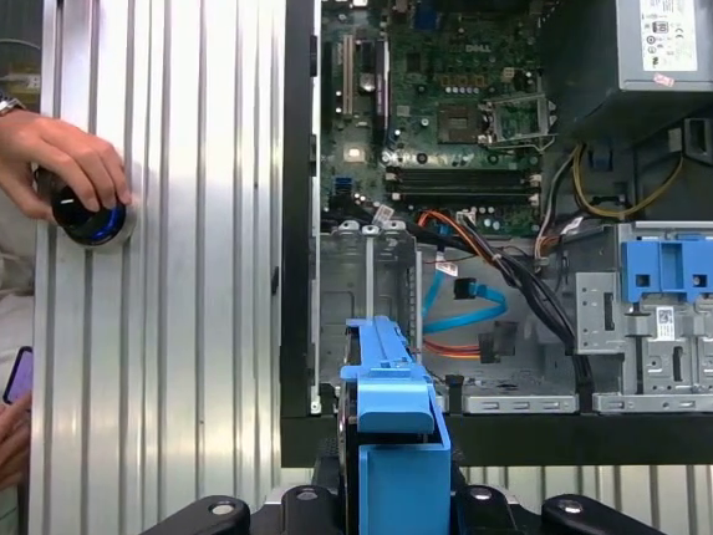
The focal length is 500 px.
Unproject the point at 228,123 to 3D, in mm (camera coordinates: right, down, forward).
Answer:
(-140, -157, 539)

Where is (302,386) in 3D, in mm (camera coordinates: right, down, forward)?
(-38, 83, 346)

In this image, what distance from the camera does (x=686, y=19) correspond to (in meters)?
0.39

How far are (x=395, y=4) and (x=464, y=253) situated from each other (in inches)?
10.64

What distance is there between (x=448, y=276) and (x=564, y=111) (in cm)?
19.7

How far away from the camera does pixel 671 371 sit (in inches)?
14.27

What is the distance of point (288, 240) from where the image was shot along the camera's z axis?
0.35m

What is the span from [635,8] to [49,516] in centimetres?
72.0

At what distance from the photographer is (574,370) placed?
1.272ft

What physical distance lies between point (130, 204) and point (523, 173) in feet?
1.35

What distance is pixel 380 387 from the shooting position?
0.397 ft

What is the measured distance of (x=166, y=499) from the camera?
0.51 m

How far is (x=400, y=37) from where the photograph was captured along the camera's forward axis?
52.7cm

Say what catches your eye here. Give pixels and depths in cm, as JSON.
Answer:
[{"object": "disk", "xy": [393, 447], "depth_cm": 11.4}, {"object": "blue-black knob", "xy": [90, 217], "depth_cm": 47.8}]

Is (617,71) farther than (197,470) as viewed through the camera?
No

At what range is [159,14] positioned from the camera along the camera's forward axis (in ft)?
1.79

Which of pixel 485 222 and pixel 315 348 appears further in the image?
pixel 485 222

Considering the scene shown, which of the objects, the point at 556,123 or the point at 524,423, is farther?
the point at 556,123
